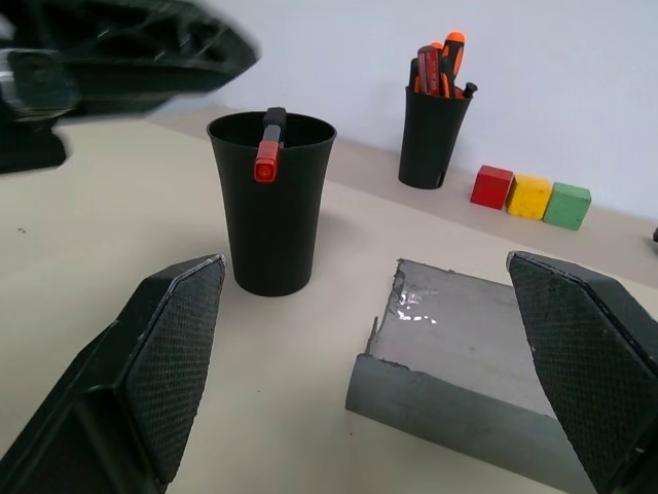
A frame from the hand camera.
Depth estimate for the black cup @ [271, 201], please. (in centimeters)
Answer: 24.4 centimeters
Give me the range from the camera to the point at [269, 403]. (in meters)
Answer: 0.213 meters
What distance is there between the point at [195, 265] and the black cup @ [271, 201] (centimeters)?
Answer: 15.9 centimeters
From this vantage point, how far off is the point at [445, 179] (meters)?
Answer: 0.553 meters
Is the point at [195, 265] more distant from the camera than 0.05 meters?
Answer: yep
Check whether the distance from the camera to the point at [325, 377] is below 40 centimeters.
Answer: yep
